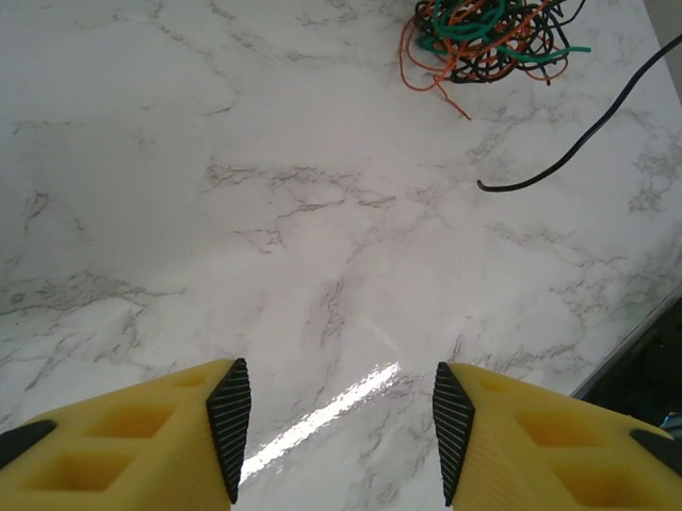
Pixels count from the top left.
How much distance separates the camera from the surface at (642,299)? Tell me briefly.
The camera is 40.4 centimetres from the surface at (642,299).
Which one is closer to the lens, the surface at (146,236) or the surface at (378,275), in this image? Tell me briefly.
The surface at (146,236), by the look of it.
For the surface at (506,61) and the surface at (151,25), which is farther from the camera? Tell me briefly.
It's the surface at (506,61).
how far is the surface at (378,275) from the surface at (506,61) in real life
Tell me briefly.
That's roughly 18.6 centimetres.
